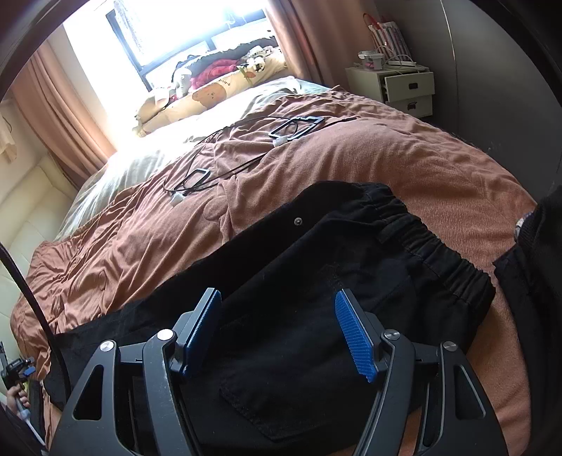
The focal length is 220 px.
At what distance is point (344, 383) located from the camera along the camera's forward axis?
0.416 feet

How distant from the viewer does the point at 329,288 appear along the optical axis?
0.18m

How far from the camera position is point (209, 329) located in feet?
0.31

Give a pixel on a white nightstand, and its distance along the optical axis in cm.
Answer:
[404, 88], 84.1 cm

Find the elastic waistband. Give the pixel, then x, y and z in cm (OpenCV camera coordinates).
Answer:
[439,253], at (13.8, 1.3, 15.4)

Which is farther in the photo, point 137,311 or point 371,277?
point 137,311

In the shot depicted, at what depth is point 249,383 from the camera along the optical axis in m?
0.15

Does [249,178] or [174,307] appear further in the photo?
[249,178]

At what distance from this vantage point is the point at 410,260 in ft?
0.52

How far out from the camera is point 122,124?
106.9cm

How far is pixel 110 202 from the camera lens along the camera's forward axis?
655 millimetres

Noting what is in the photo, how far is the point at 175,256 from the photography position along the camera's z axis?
0.31 metres

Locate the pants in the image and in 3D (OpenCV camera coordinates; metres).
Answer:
[316,281], at (0.033, 0.037, 0.187)

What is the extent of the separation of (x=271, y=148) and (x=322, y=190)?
0.709 ft

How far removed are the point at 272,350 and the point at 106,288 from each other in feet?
1.38

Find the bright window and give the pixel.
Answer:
(170, 29)

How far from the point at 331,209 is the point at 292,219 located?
0.135 ft

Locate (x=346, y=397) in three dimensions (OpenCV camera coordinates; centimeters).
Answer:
(4.9, 11.3, 12.3)

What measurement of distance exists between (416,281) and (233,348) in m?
0.16

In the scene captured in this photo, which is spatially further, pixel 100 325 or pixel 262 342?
pixel 100 325

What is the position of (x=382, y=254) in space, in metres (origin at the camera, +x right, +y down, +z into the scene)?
(0.090, 0.014, 0.176)
